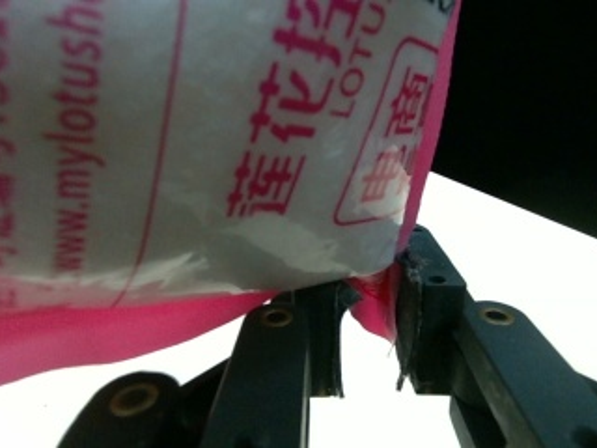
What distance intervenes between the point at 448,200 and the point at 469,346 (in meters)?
0.27

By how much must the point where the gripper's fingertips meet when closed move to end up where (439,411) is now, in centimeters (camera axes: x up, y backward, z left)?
(-6.8, -4.5, -3.8)

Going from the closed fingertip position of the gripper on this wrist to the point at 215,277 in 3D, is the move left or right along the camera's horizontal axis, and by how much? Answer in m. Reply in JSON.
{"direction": "left", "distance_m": 0.032}

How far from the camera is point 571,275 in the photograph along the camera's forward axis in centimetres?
24.1

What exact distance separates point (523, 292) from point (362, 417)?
0.13m

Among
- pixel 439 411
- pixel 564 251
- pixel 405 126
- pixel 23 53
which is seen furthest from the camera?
pixel 564 251

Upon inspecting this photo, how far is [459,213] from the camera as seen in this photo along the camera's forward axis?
300 mm

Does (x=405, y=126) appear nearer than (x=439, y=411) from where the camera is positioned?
Yes

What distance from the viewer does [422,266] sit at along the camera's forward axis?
80 mm

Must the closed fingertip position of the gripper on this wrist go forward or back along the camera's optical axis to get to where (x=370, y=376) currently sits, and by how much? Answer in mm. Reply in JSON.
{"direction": "forward", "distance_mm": 58}

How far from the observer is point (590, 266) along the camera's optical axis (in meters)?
0.25

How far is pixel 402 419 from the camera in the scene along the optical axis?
0.15m

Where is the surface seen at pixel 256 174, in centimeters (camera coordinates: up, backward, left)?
(0.7, -5.6, 0.6)

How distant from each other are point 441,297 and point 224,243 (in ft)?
0.13

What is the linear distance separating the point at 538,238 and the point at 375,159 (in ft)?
0.88

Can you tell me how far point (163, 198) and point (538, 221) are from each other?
31.9 centimetres

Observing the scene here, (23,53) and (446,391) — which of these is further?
(446,391)

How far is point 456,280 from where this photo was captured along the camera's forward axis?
0.07 meters

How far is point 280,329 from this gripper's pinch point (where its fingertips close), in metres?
0.05

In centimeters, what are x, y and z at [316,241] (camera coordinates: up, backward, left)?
(-0.3, -7.0, -0.3)

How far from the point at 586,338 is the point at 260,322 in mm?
203

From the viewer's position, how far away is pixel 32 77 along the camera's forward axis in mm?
41

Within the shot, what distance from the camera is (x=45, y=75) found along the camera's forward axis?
4.1 cm

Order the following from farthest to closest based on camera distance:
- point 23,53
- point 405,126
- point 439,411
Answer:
point 439,411, point 405,126, point 23,53

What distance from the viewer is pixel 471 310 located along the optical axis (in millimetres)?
72

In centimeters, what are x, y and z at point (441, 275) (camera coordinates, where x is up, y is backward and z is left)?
(-1.0, -7.6, -2.7)

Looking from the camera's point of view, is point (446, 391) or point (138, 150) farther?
point (446, 391)
